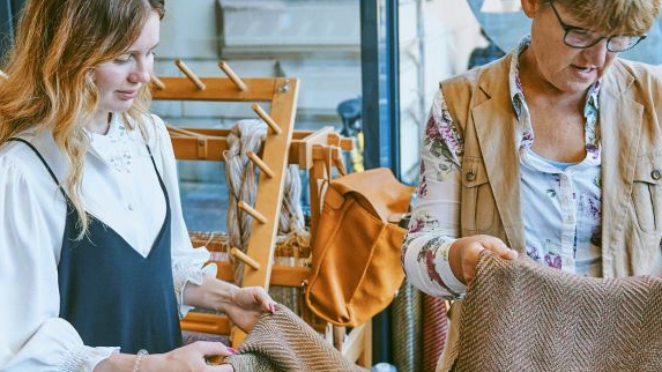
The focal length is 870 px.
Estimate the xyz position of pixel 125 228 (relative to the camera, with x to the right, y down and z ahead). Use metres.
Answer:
(-0.35, 0.07, 1.45)

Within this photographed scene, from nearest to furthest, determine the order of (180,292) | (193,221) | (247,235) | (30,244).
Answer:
(30,244) → (180,292) → (247,235) → (193,221)

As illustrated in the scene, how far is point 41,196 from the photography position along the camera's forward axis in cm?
134

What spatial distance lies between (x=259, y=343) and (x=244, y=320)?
0.55 ft

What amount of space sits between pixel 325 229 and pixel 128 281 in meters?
0.85

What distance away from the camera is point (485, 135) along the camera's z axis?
1445 millimetres

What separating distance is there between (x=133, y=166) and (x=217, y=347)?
369mm

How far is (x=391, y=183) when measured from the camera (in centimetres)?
237

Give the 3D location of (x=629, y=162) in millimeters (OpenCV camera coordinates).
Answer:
(482, -38, 1410)

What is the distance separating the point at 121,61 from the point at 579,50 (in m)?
0.72

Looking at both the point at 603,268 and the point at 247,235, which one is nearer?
the point at 603,268

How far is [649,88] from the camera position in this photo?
1.44 meters

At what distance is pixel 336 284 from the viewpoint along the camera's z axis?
2.17 m

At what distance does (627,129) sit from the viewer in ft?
4.65

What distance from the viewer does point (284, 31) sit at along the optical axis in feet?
9.92

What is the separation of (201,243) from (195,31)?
102 cm

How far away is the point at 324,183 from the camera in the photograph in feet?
7.61

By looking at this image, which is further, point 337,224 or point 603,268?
point 337,224

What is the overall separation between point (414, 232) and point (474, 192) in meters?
0.12

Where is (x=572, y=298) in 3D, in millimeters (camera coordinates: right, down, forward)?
(338, 158, 1212)

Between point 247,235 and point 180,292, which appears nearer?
point 180,292

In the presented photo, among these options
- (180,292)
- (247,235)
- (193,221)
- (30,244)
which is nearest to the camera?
(30,244)

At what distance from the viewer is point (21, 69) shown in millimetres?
1414
